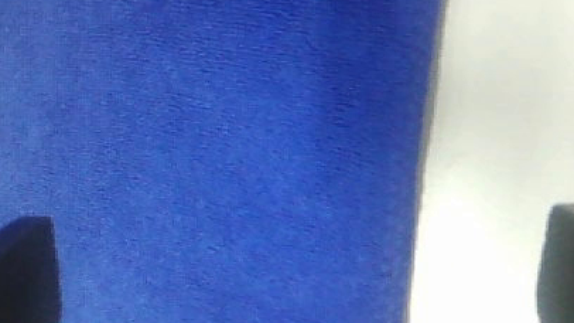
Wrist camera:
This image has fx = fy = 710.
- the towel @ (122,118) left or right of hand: left
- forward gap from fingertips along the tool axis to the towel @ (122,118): 0.08 m
